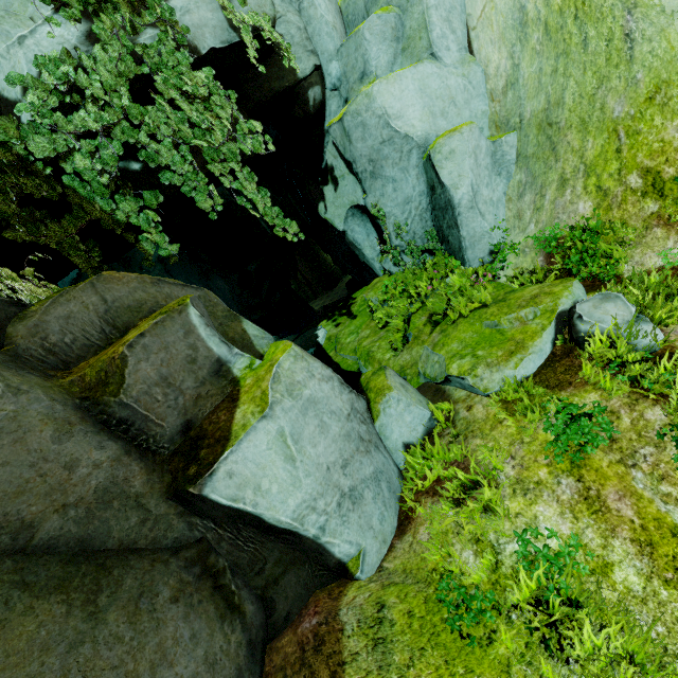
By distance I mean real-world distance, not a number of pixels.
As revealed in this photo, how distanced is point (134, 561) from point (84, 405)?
139cm

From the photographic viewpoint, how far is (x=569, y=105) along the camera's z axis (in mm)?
6199

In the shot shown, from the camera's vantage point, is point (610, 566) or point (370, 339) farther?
point (370, 339)

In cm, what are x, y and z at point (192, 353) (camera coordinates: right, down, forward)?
(-155, 15, 359)

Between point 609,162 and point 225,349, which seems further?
point 609,162

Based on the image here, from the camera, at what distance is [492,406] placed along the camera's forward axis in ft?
15.0

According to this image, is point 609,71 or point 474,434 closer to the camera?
point 474,434

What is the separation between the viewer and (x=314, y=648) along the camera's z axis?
104 inches

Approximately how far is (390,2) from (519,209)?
16.9 feet

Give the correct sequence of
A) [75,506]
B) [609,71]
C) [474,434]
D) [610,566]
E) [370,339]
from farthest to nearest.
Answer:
[370,339], [609,71], [474,434], [610,566], [75,506]

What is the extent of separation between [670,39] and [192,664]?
9.66 meters

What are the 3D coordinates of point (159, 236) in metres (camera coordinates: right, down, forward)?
(-2.65, -1.51, 5.00)

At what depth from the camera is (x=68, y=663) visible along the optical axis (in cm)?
196

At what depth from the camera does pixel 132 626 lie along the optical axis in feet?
7.42

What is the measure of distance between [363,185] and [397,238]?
1595mm

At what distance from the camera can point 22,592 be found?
2.11 metres

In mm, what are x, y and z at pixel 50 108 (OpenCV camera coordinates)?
(-3609, -2881, 4238)

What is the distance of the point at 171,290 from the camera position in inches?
182

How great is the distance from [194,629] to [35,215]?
5495 mm

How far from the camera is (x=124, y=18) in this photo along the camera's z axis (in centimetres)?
444

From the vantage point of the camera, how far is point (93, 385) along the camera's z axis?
10.2ft

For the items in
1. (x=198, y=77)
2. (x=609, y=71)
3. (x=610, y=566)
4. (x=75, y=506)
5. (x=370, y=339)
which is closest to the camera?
(x=75, y=506)

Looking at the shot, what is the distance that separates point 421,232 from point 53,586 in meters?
8.82
